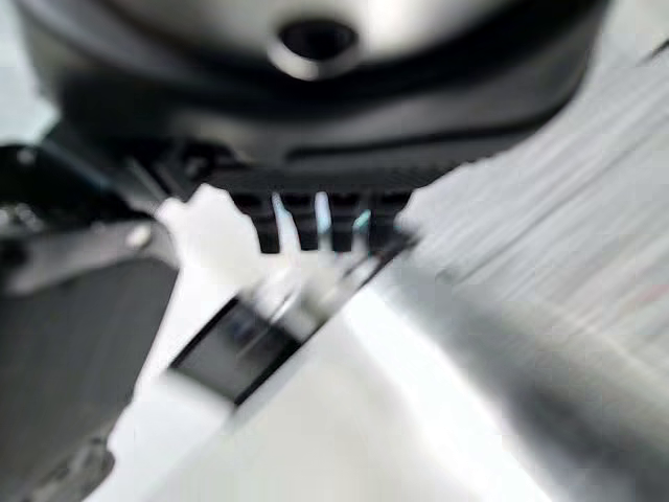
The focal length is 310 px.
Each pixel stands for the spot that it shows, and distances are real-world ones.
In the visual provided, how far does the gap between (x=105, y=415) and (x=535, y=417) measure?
7.80 inches

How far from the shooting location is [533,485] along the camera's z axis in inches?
5.40

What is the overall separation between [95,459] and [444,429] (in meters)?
0.160

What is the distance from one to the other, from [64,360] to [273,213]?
82 millimetres

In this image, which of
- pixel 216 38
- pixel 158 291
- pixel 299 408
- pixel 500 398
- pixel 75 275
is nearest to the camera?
pixel 216 38

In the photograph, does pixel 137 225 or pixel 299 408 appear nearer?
pixel 137 225

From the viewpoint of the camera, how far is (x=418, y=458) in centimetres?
17.0

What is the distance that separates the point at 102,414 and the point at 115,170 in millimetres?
62

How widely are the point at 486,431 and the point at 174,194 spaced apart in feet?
0.598

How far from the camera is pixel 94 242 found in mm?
68

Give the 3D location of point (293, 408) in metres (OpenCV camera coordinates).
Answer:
(-0.045, 0.164, 0.351)

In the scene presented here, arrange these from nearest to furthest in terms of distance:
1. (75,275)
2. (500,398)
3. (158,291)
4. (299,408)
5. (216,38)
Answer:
(216,38), (75,275), (158,291), (500,398), (299,408)

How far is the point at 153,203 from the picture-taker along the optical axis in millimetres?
79

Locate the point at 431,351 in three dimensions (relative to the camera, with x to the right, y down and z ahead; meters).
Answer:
(0.073, 0.067, 0.235)

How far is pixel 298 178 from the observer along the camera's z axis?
73mm

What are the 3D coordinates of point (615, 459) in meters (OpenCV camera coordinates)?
(0.134, 0.094, 0.147)

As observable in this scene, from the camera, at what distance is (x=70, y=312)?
0.067m

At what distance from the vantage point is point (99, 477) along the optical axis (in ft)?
0.295

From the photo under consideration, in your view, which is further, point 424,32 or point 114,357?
point 114,357

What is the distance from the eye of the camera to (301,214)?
0.125m

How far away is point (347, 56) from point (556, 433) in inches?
7.98

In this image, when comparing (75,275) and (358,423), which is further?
(358,423)

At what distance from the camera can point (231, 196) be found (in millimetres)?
102
